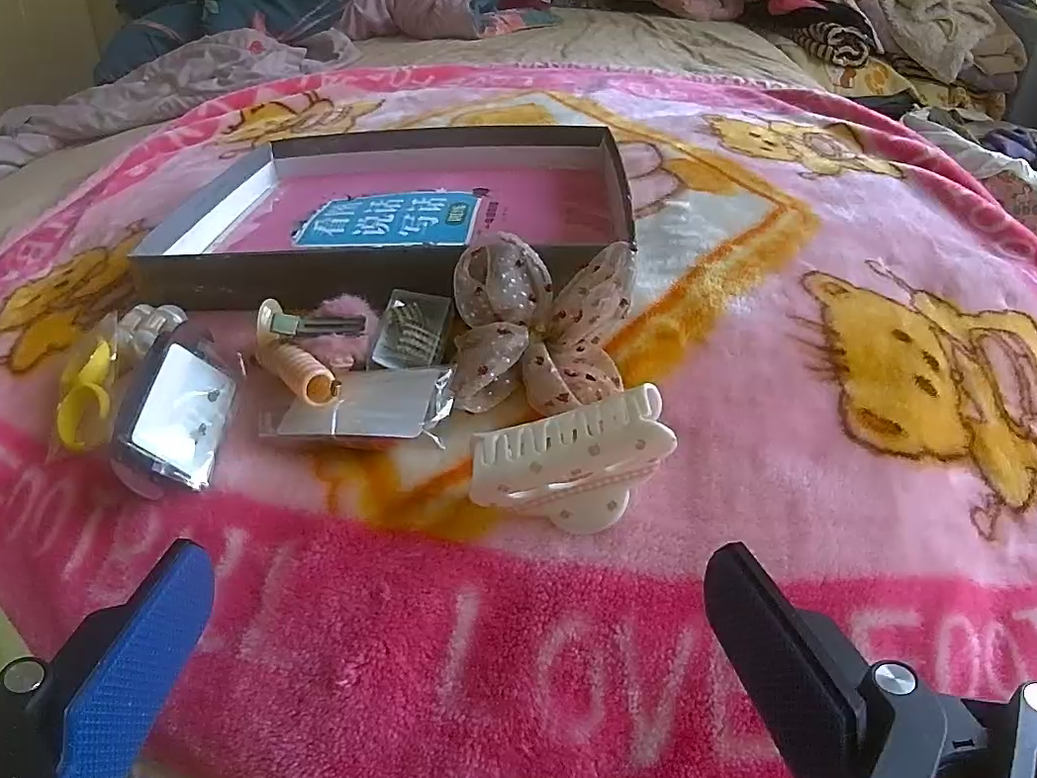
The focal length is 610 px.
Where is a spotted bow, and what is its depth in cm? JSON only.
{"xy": [538, 340], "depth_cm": 27.6}
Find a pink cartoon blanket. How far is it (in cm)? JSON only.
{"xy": [433, 706], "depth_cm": 18.2}
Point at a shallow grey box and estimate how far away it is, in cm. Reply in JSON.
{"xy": [175, 267], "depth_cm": 33.5}
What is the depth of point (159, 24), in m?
1.171
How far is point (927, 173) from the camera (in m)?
0.444
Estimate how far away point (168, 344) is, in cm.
28.0
